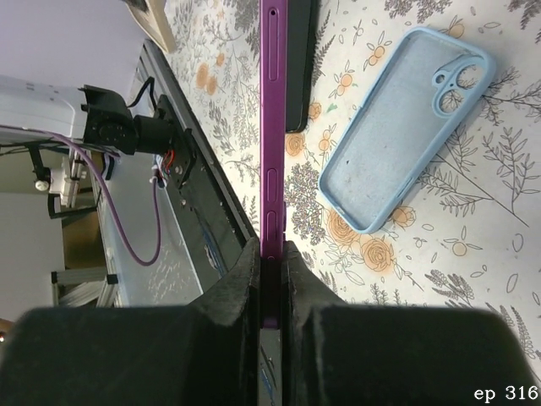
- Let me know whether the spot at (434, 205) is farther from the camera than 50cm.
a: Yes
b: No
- b: No
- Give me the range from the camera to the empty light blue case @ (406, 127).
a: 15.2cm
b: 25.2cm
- b: 25.2cm
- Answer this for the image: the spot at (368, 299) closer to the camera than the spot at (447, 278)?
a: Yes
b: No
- b: No
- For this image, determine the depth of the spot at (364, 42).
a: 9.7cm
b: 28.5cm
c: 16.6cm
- b: 28.5cm
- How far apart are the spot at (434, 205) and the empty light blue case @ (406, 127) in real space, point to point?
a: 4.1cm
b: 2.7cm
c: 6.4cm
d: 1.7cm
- c: 6.4cm
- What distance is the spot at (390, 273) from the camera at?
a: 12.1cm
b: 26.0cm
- b: 26.0cm
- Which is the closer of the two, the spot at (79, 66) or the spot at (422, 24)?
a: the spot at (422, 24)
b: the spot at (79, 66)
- a: the spot at (422, 24)
